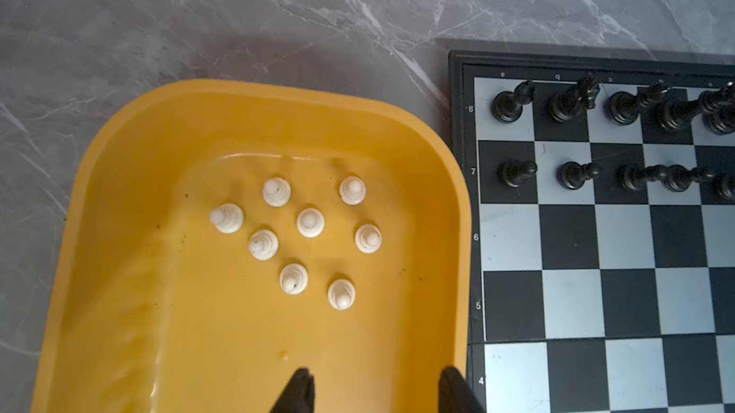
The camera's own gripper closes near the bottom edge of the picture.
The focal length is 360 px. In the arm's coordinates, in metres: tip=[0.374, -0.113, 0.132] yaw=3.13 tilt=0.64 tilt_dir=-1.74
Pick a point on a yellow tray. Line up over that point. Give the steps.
Yellow tray: pixel (180, 338)
Spot straight below the gripper: (351, 314)
Gap right in the picture ~ -0.093 m
Gap up in the picture ~ -0.010 m
Picture right, in the arm's axes = (cos(yaw), sin(yaw)) = (cos(3.13), sin(3.13)) = (-1.000, 0.012)
Picture up, in the arm's axes = (-sin(yaw), cos(yaw)) = (-0.012, -1.000)
Move = gap right * picture right + gap up * picture up = -0.093 * (-1.000, 0.012) + (-0.010) * (-0.012, -1.000) = (0.093, 0.009) m
Target = tip + move = (0.374, -0.113) + (0.093, 0.009) = (0.467, -0.104) m
Distance to move = sqrt(0.093**2 + 0.009**2) = 0.093 m
Already lined up (within 0.02 m)? 0.093 >= 0.02, so no
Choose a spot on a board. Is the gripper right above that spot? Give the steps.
Board: pixel (683, 345)
Spot straight below the gripper: (351, 314)
Gap right in the picture ~ 0.193 m
Gap up in the picture ~ -0.019 m
Picture right, in the arm's axes = (cos(yaw), sin(yaw)) = (cos(3.13), sin(3.13)) = (-1.000, 0.012)
Picture up, in the arm's axes = (-sin(yaw), cos(yaw)) = (-0.012, -1.000)
Move = gap right * picture right + gap up * picture up = 0.193 * (-1.000, 0.012) + (-0.019) * (-0.012, -1.000) = (-0.193, 0.021) m
Target = tip + move = (0.374, -0.113) + (-0.193, 0.021) = (0.181, -0.092) m
Distance to move = sqrt((-0.193)**2 + 0.021**2) = 0.194 m
Lined up (within 0.02 m)? 0.194 >= 0.02, so no
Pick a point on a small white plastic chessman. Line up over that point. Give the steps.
Small white plastic chessman: pixel (275, 188)
Spot straight below the gripper: (351, 314)
Gap right in the picture ~ -0.044 m
Gap up in the picture ~ 0.066 m
Picture right, in the arm's axes = (cos(yaw), sin(yaw)) = (cos(3.13), sin(3.13)) = (-1.000, 0.012)
Picture up, in the arm's axes = (-sin(yaw), cos(yaw)) = (-0.012, -1.000)
Move = gap right * picture right + gap up * picture up = -0.044 * (-1.000, 0.012) + 0.066 * (-0.012, -1.000) = (0.043, -0.067) m
Target = tip + move = (0.374, -0.113) + (0.043, -0.067) = (0.417, -0.180) m
Distance to move = sqrt(0.043**2 + (-0.067)**2) = 0.080 m
Already lined up (within 0.02 m)? 0.080 >= 0.02, so no
